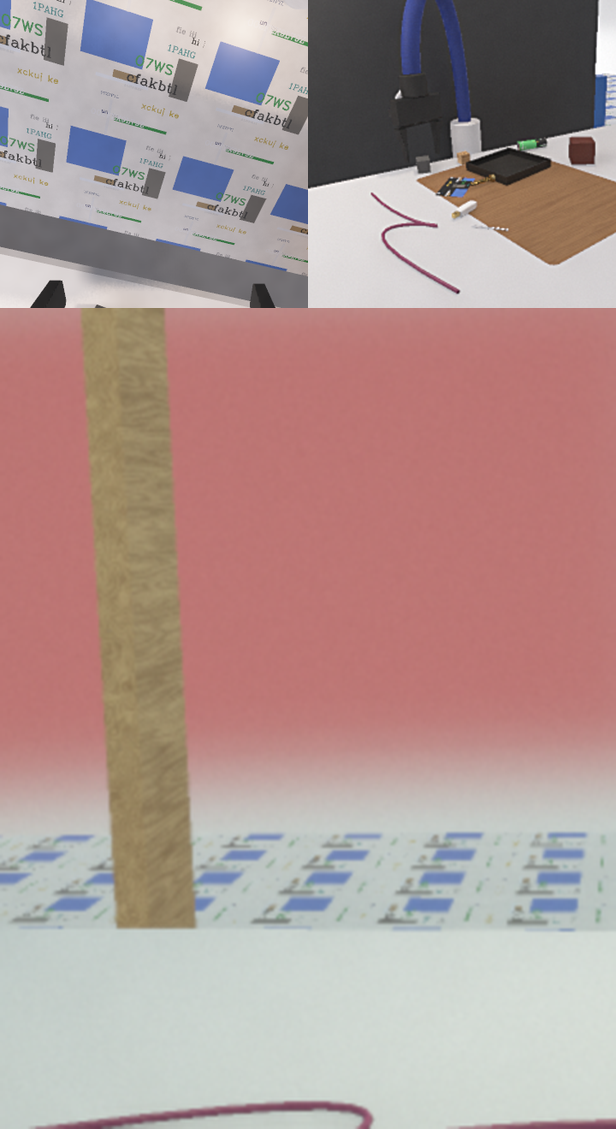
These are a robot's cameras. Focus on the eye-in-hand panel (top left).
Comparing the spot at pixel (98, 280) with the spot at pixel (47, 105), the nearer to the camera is the spot at pixel (98, 280).
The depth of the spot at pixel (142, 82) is 756 mm.
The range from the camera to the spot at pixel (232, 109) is 755 mm.
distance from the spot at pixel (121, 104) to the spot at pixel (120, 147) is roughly 130 mm
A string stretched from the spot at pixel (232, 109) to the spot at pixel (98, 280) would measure 684 mm.
